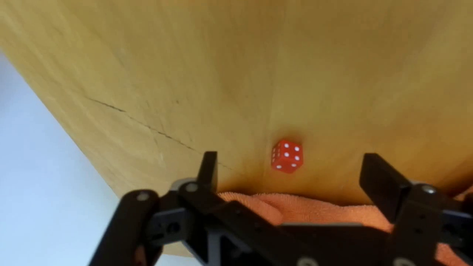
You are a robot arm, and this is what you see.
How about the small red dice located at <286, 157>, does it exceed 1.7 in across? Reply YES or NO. NO
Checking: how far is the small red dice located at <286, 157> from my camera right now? Depth: 17.0 cm.
